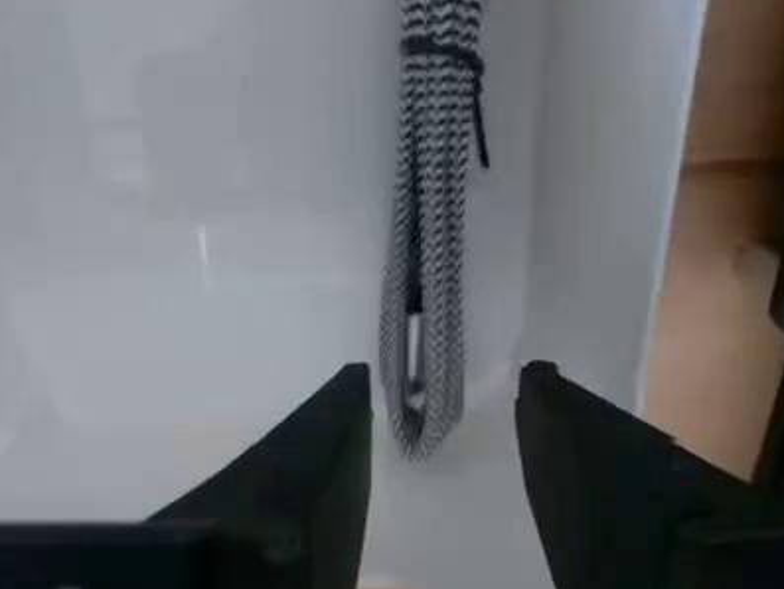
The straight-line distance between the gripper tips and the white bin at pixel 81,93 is 9.8 cm.
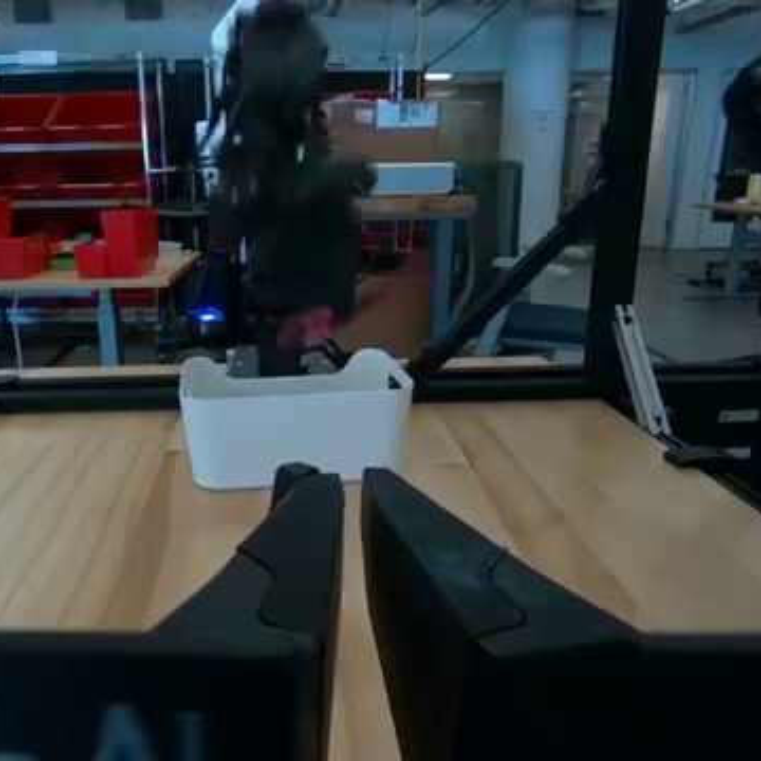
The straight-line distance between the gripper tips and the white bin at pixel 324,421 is 44.6 cm.
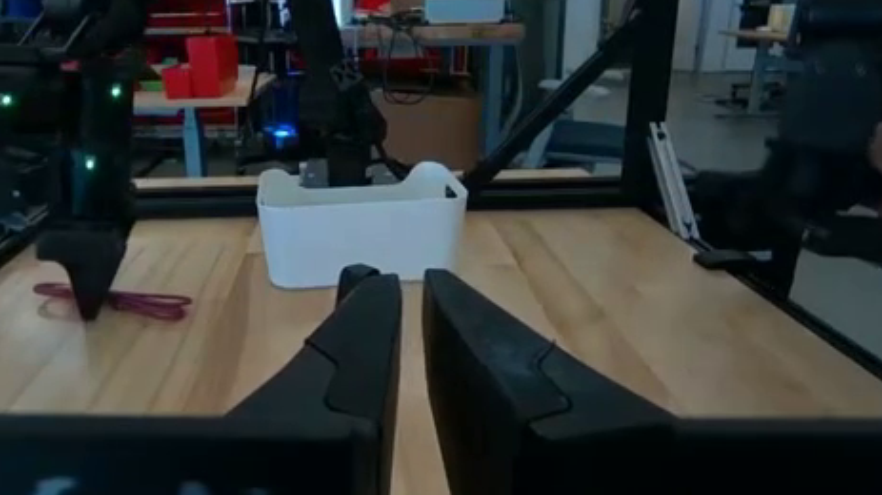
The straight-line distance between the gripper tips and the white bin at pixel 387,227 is 44.6 cm.
